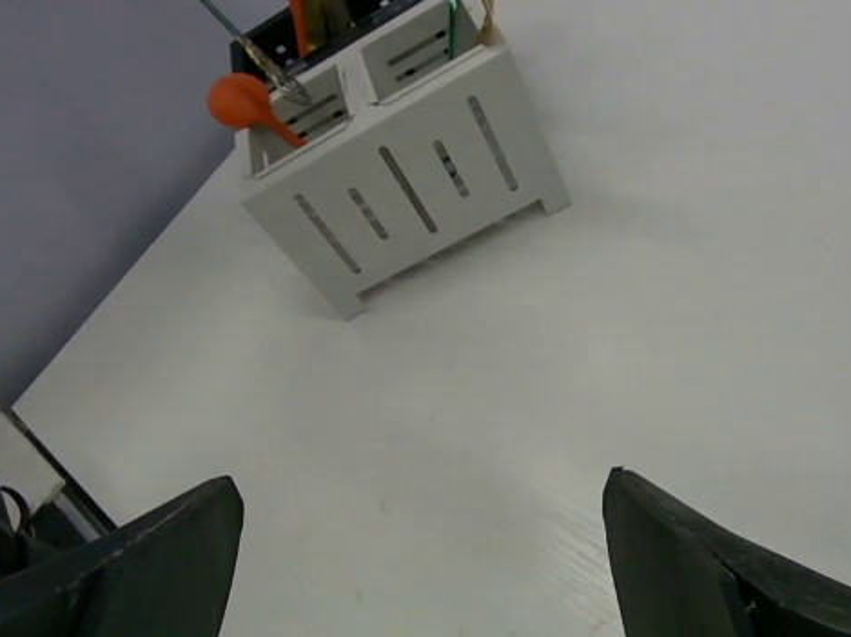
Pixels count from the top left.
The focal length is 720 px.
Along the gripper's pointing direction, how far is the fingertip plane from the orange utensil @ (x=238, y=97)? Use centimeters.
38cm.
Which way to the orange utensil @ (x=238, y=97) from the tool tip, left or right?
Left.
